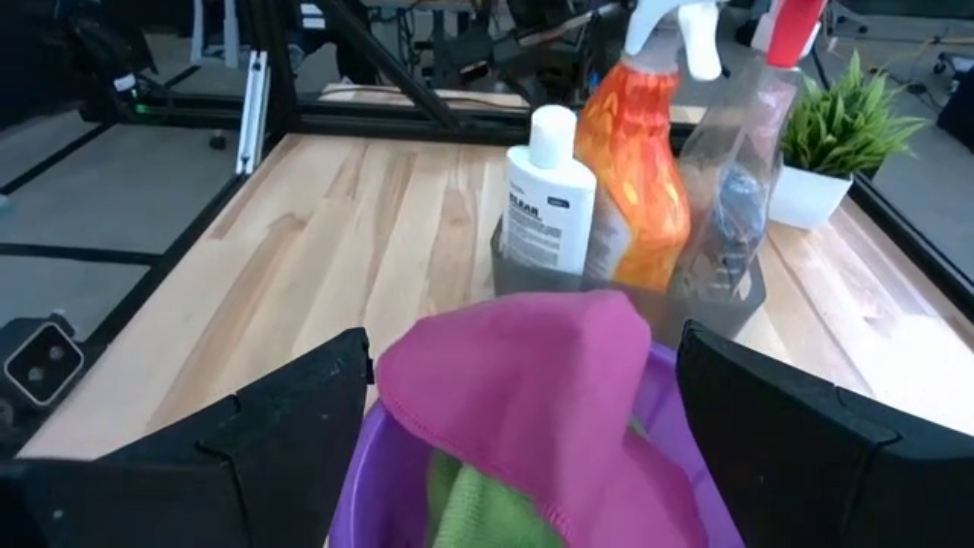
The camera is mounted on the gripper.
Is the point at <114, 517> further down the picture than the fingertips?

Yes

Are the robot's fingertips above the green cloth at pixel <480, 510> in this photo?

Yes

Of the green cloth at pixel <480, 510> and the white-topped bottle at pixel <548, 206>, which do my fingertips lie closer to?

The green cloth

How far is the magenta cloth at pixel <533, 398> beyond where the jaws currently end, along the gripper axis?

5.4 centimeters

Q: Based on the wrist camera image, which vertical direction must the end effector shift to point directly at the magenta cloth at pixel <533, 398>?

Down

